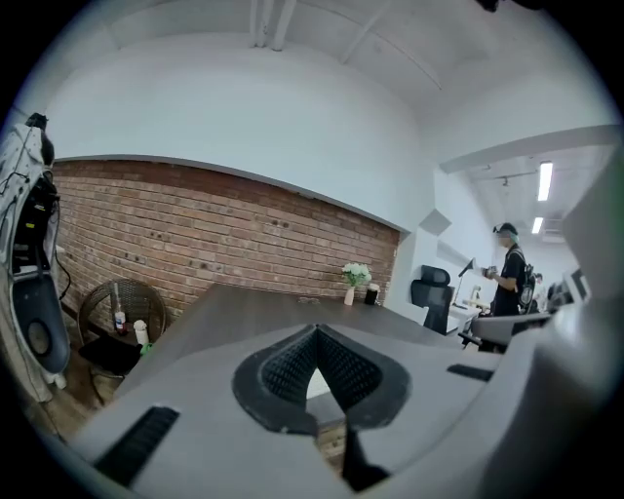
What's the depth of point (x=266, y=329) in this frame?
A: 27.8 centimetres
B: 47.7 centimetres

B

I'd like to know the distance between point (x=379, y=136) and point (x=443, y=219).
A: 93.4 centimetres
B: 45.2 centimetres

A

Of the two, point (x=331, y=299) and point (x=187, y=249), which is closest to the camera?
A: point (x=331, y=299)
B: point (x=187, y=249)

B

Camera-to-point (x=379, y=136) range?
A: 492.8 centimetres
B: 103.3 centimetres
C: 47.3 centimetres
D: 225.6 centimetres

B

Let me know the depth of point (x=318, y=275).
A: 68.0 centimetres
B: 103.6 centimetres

B

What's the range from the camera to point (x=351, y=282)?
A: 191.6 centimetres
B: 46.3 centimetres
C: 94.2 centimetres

C

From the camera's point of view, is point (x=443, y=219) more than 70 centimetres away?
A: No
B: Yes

B

